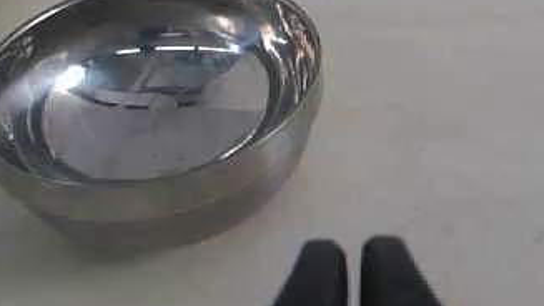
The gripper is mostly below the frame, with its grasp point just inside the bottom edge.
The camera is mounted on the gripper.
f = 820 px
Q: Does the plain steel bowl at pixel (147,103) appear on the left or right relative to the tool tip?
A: Left.
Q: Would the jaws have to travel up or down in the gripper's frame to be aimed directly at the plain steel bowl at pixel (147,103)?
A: Down.
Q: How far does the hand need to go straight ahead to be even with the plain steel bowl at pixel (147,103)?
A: 10.3 inches.
